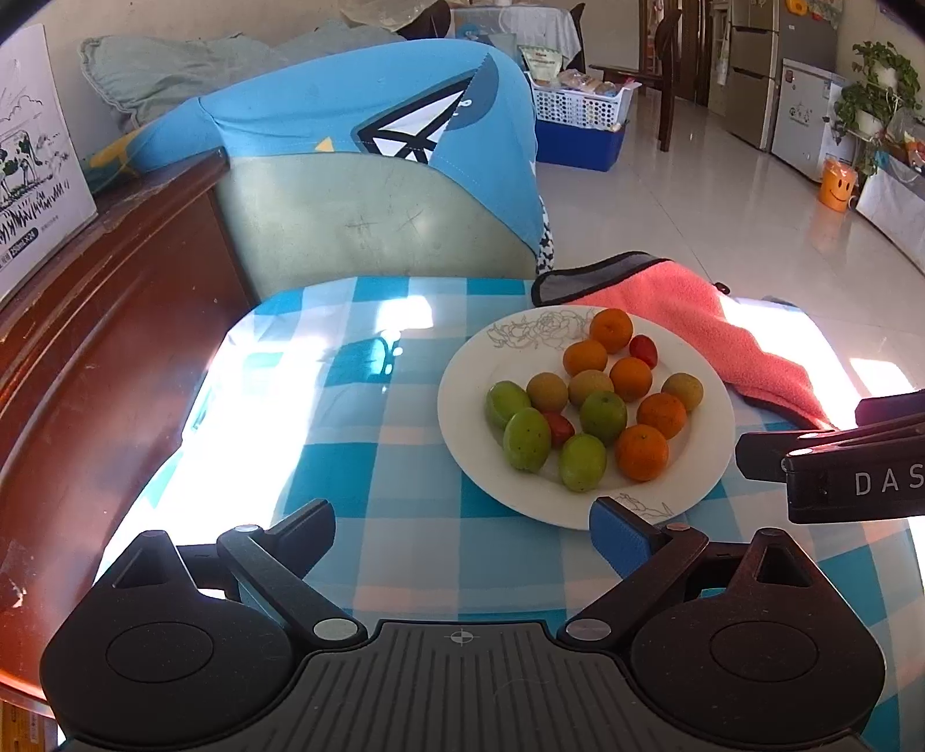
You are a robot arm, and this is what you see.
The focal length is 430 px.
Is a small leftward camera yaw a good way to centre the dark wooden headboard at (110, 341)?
yes
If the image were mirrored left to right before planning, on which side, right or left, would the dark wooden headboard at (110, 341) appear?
right
